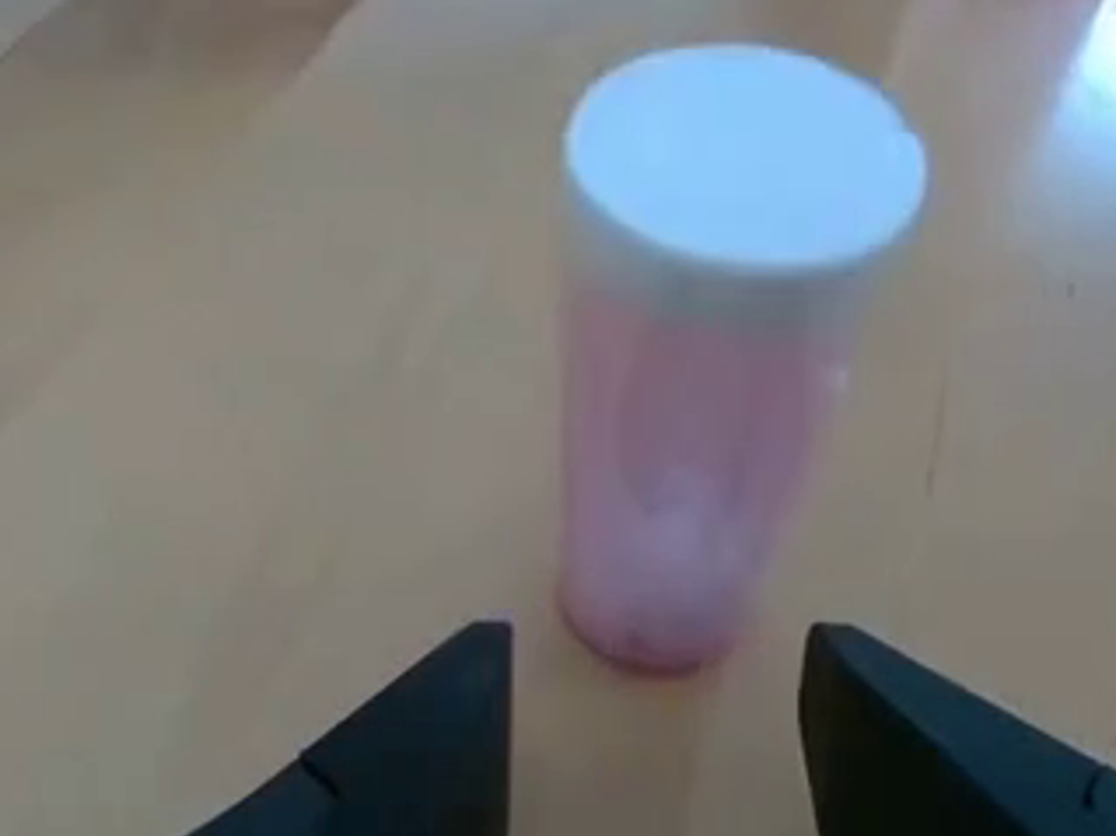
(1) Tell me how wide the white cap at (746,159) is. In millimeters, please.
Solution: Probably around 26 millimeters.
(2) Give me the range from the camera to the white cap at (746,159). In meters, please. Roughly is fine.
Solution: Its depth is about 0.08 meters.
